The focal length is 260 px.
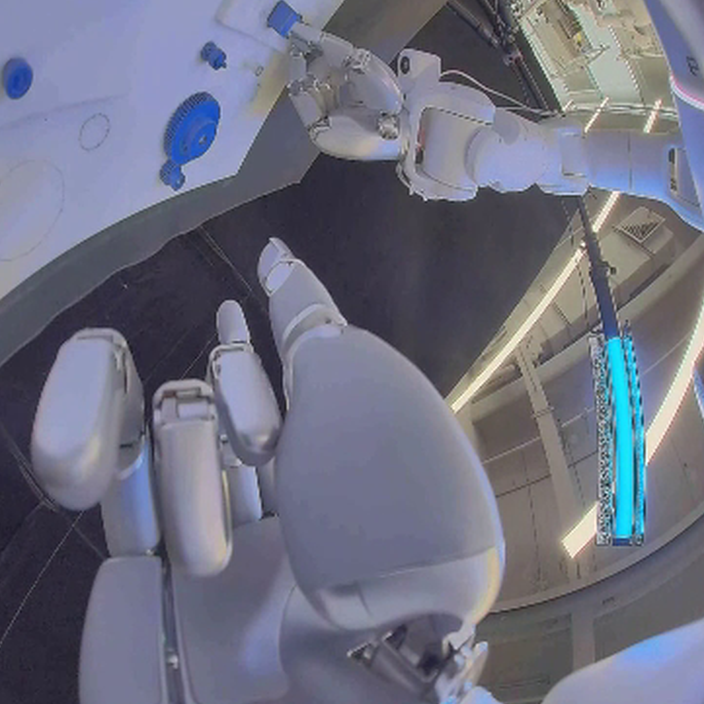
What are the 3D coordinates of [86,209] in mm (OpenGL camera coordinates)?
(-204, 95, -126)

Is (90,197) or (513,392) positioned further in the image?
(513,392)

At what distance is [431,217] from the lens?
1053 millimetres

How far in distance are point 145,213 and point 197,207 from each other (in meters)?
0.119

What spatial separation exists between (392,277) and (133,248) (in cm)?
100.6

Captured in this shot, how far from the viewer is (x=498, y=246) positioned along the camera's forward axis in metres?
1.148

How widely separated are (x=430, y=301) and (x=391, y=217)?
1.174ft

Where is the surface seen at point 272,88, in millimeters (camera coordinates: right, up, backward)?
(-88, 265, -255)

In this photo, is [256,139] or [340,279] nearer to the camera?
[256,139]

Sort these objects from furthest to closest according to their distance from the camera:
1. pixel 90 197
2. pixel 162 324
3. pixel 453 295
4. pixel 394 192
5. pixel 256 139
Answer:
pixel 453 295
pixel 394 192
pixel 162 324
pixel 256 139
pixel 90 197

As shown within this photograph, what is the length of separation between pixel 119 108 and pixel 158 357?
72.9 cm

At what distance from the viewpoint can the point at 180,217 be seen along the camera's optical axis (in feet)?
0.961

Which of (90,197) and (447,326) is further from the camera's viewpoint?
(447,326)

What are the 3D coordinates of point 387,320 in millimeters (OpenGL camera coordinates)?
(160, 113, -1192)

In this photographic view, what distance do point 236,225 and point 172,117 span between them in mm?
809

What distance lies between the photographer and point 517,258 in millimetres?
1192

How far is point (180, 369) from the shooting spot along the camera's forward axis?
28.12 inches

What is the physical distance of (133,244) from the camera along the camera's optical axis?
22.8 cm

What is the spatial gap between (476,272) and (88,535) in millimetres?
1589

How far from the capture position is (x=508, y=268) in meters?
1.199

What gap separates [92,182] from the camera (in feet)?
0.381

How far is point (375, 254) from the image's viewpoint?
3.529ft

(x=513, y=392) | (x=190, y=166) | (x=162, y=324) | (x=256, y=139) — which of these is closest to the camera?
(x=190, y=166)
